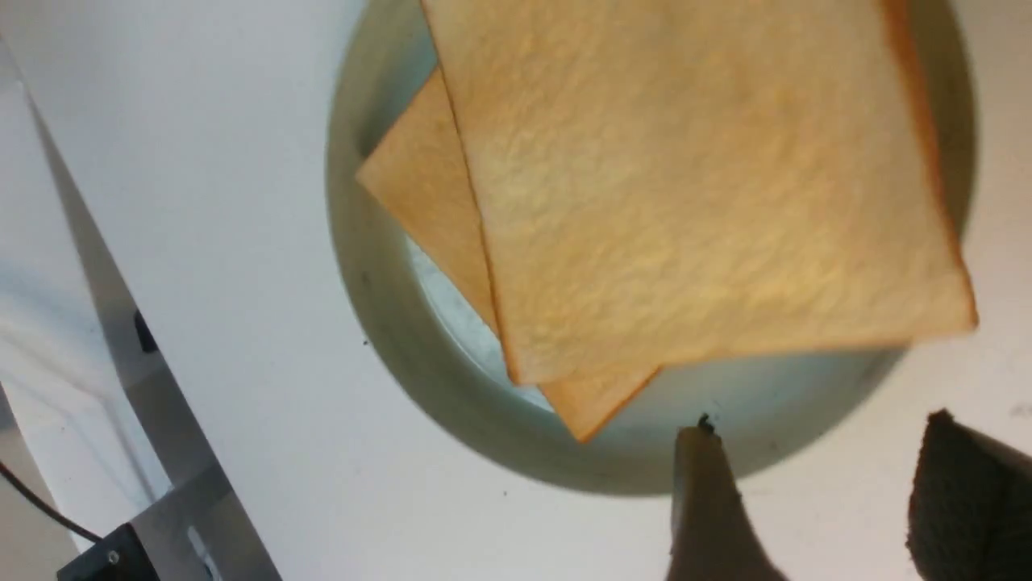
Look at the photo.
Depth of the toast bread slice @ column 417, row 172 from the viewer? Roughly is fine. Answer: 0.24 m.
